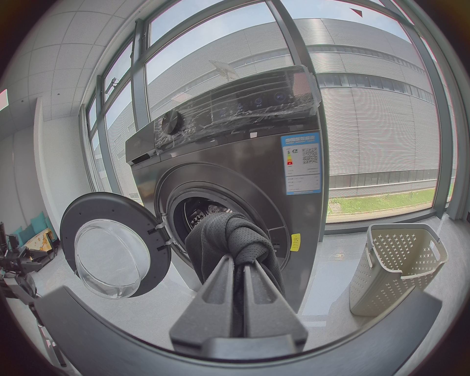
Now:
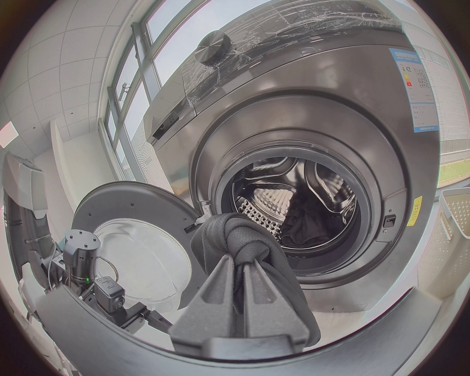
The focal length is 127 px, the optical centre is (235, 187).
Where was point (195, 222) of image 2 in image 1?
[155, 227]
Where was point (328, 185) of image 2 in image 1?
hidden
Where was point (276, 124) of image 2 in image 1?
[202, 179]
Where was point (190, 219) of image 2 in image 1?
[151, 225]
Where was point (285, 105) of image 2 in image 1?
[207, 171]
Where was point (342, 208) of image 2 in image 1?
hidden
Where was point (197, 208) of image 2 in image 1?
[158, 217]
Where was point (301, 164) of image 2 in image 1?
hidden
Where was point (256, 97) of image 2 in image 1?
[192, 162]
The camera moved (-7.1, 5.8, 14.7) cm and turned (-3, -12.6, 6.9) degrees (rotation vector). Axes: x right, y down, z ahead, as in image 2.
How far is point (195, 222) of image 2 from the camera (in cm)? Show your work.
Match in image 1: (155, 227)
Lens distortion: too large to triangulate
Depth by eye: about 30.2 cm
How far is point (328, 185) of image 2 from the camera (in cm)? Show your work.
Match in image 1: hidden, so can't triangulate
Depth by eye: about 40.9 cm
